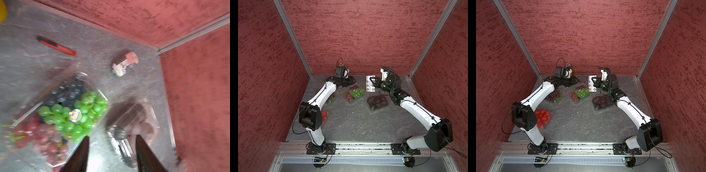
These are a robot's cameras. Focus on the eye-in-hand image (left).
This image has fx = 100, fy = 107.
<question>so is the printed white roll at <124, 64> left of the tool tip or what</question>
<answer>Nope</answer>
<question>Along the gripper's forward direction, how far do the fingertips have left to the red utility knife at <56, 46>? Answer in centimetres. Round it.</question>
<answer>23</answer>
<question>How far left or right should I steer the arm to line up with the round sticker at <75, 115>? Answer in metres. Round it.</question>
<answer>left 0.08</answer>
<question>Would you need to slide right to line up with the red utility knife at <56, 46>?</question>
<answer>Nope</answer>
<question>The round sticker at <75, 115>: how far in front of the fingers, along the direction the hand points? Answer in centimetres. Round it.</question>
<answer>9</answer>
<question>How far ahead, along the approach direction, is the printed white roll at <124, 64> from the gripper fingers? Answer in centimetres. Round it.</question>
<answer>33</answer>
